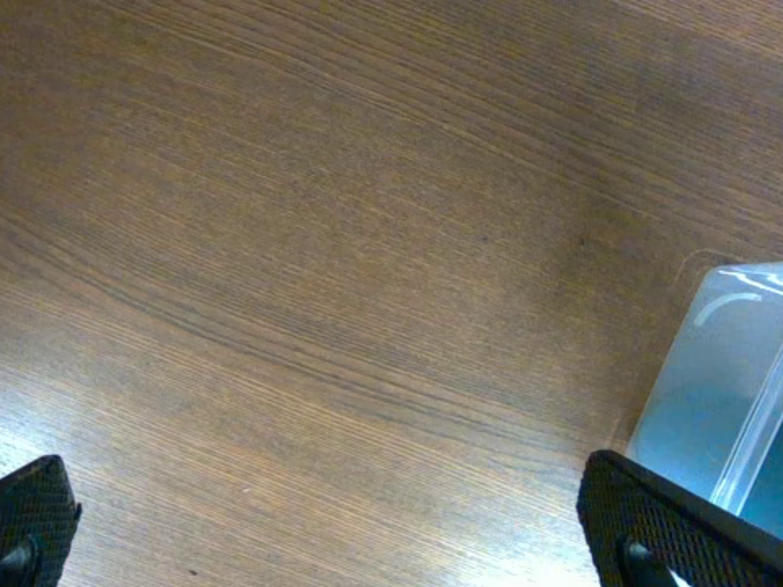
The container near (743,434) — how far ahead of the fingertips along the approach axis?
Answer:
Approx. 3.7 in.
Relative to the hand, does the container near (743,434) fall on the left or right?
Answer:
Right, no doubt.
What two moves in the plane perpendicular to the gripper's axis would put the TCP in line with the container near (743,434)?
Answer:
You'd move 6.5 in to the right and 2.8 in down.
